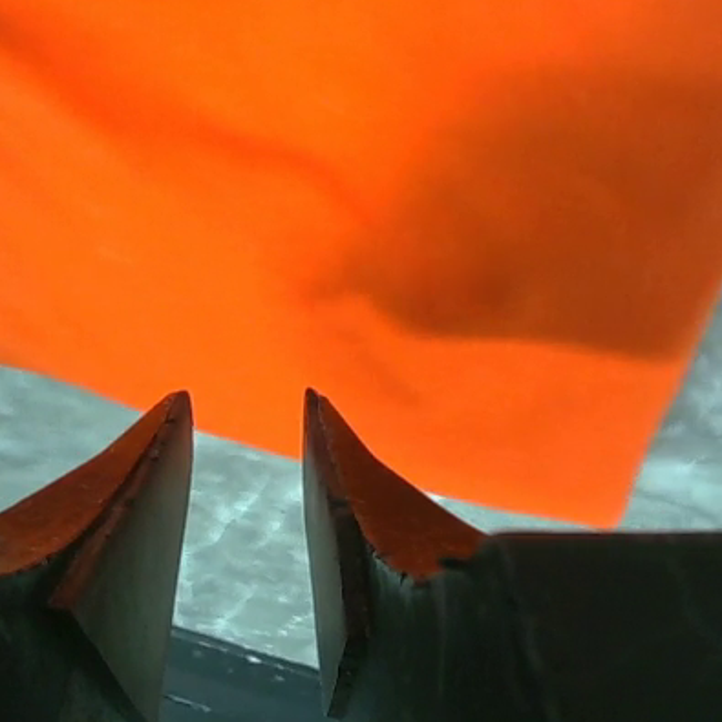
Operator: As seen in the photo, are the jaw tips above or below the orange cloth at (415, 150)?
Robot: Below.
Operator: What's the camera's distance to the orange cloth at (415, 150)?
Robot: 152 mm.
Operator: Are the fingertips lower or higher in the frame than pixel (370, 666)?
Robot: Higher.
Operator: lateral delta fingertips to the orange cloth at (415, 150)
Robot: 36 mm right.
